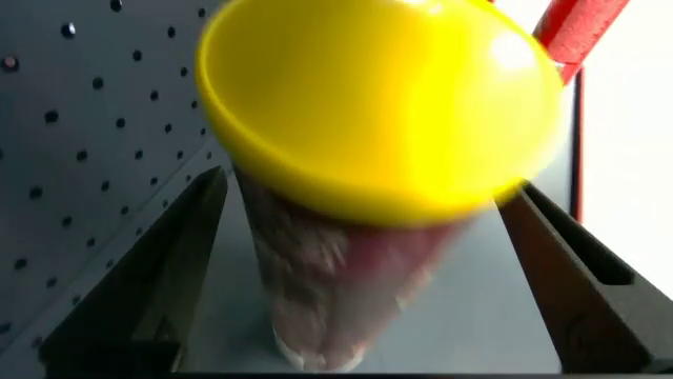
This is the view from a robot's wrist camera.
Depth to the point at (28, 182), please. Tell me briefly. Roughly 0.151 m.
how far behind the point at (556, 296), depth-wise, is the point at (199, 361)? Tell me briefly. 0.126 m farther.
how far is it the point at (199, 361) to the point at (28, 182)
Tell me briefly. Looks like 0.138 m.
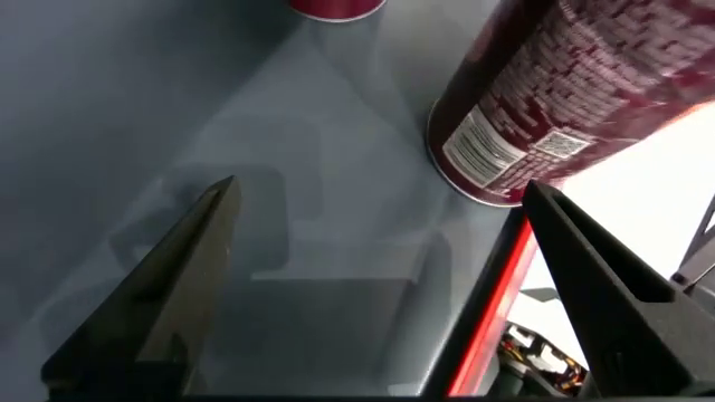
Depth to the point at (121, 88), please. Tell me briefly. Roughly 0.169 m.
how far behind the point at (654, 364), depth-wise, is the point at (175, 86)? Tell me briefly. 0.099 m farther.
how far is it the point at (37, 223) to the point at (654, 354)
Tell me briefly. Looks like 0.203 m.
